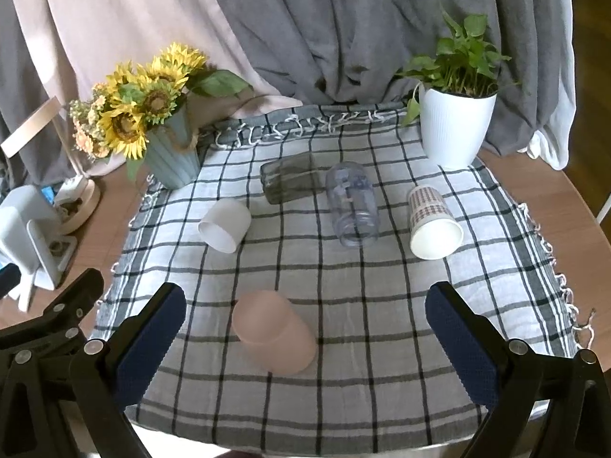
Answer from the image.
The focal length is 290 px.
Any idea how wide the white cup @ column 225, row 224 is?
66 millimeters.

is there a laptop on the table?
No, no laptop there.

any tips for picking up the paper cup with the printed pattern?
Grip it lightly around the sides so the thin wall doesn't crush.

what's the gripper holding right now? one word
Nothing

